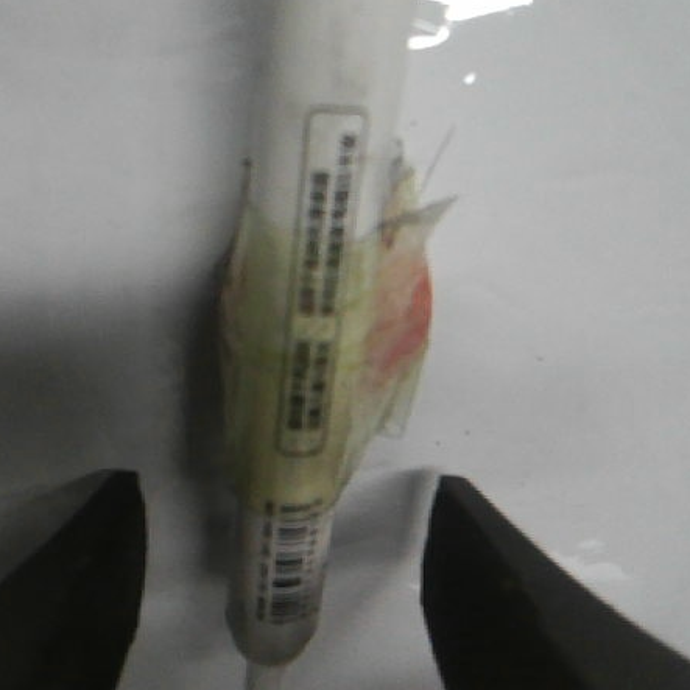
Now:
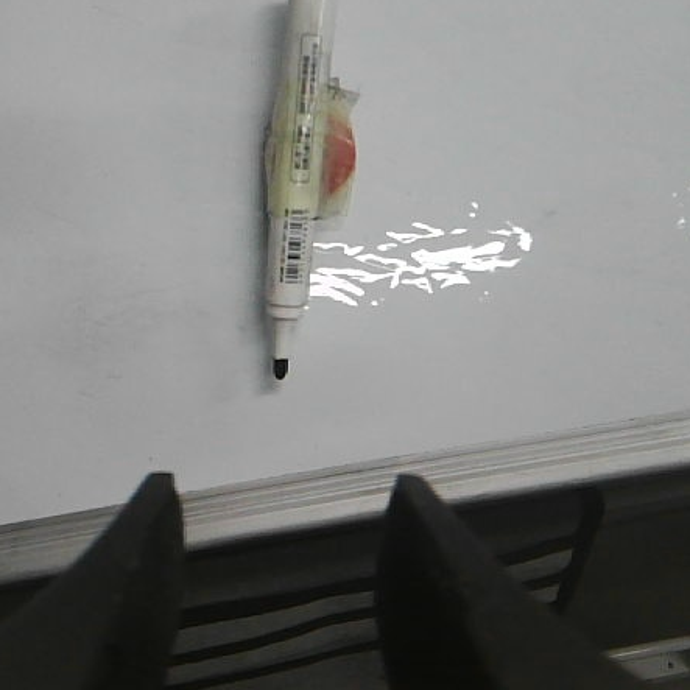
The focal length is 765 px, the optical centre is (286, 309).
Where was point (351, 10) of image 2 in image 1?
out of view
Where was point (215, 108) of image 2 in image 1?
[98, 214]
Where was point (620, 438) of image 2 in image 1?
out of view
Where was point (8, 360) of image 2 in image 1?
out of view
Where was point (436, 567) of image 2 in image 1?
on the gripper
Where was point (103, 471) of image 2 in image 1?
out of view
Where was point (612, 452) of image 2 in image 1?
out of view
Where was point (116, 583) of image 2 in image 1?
on the gripper
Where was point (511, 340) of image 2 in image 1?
out of view
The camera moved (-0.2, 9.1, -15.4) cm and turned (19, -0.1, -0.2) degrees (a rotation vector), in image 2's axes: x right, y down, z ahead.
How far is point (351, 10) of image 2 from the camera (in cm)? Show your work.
In image 1: out of view, so can't triangulate
Depth ~ 26.0 cm
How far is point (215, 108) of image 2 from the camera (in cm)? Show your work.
In image 1: (98, 214)
Lens distortion: small
Corrected for the turn = (98, 214) rotated by (-19, 0.1, 0.2) degrees = (97, 470)
Shift in y = 470 - 108 = 362 px
Pixels from centre = 470 - 309 = 161 px
Depth = (focal length * move down - pixels from centre * move ahead) / shift = (765 * 9.1 - 161 * (-15.4)) / 362 = (6961.5 - (-2479.4)) / 362 = 9440.9 / 362 = 26.1 cm
